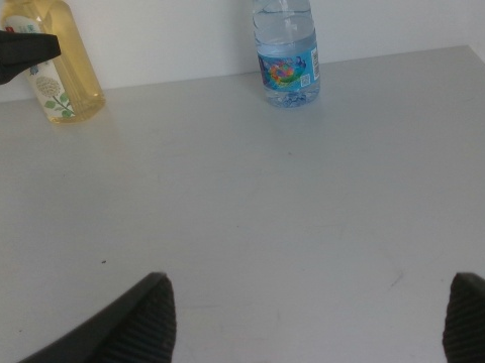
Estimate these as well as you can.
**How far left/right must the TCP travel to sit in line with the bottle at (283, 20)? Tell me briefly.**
Roughly 12 millimetres left.

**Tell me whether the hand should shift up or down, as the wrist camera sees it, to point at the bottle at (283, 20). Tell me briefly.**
Up.

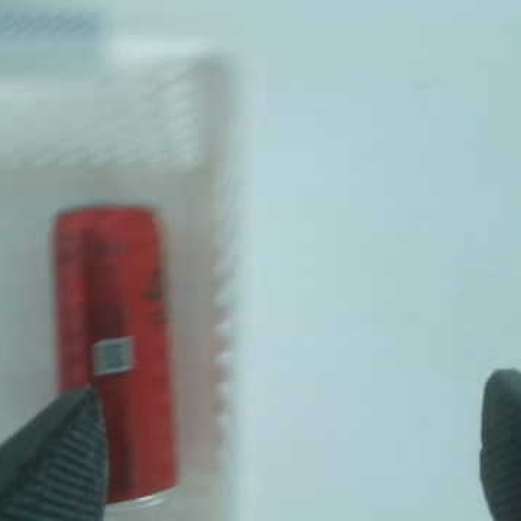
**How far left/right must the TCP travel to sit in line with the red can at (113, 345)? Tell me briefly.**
Roughly 75 millimetres left.

